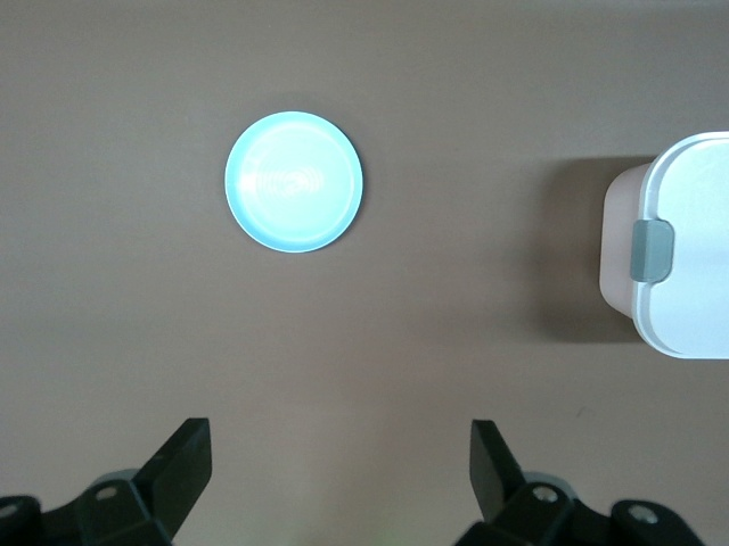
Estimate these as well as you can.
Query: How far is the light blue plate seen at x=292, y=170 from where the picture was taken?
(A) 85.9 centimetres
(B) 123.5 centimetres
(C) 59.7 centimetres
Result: C
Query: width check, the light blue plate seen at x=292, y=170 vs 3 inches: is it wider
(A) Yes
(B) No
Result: A
